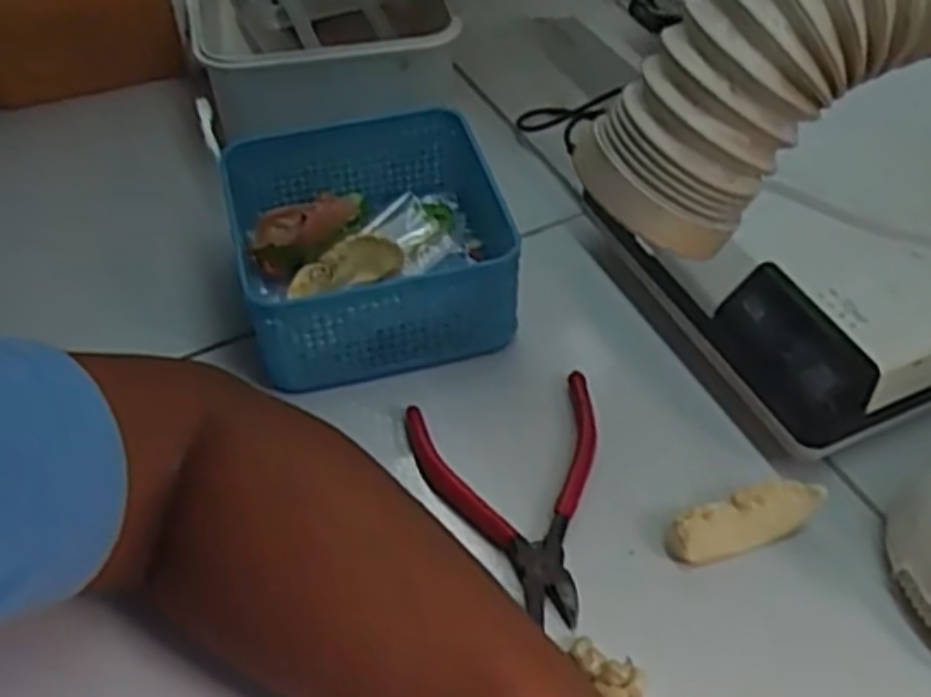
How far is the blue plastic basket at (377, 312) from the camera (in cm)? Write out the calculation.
Endpoints: (239, 277), (516, 226)
Actual span ≈ 14.5 cm
Apparent span = √((516 - 239)² + (277 - 226)²) = 282 px
Focal length ≈ 1000 px
Depth = focal length · actual span / apparent span = 1000 · 14.5 / 282 = 51.4 cm
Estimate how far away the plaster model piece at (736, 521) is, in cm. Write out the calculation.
Endpoints: (666, 549), (825, 489)
Actual span ≈ 7.2 cm
Apparent span = √((825 - 666)² + (549 - 489)²) = 170 px
Depth = focal length · actual span / apparent span = 1000 · 7.2 / 170 = 42.4 cm
